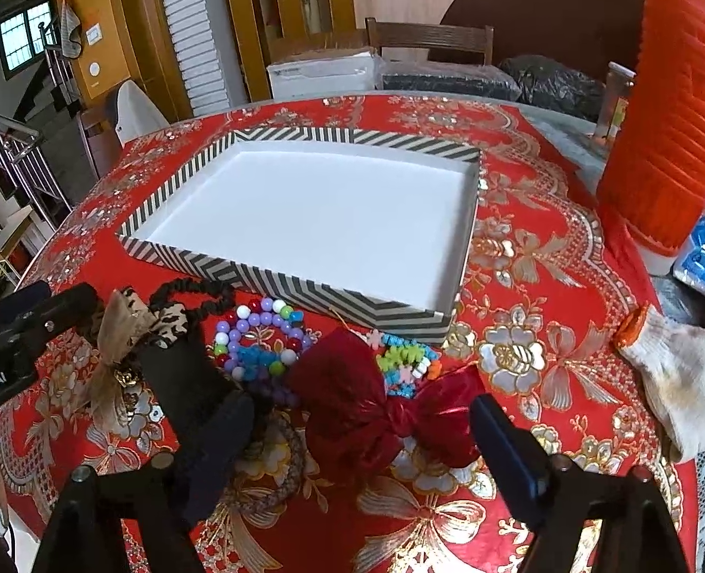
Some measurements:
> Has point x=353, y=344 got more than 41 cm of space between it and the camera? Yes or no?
no
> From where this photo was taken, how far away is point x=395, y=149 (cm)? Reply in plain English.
The camera is 34.7 cm from point x=395, y=149.
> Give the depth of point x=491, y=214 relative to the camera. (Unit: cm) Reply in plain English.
Roughly 27.7 cm from the viewpoint.
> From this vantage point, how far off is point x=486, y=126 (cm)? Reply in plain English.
It's 42.8 cm away.
